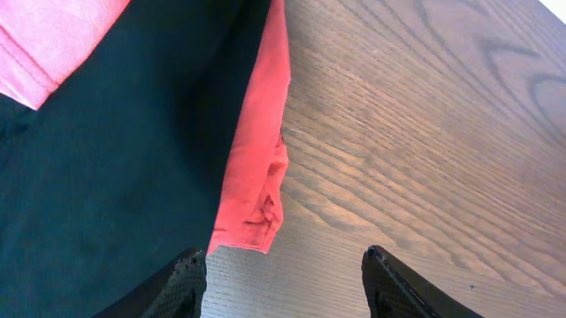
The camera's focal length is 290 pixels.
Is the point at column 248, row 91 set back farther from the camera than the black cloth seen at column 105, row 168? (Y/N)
Y
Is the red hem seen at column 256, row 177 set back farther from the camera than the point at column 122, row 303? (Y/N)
Y
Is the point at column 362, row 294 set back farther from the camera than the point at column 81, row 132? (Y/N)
Y
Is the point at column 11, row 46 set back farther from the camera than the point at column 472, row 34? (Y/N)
N
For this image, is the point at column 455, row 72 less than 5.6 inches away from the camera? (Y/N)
N
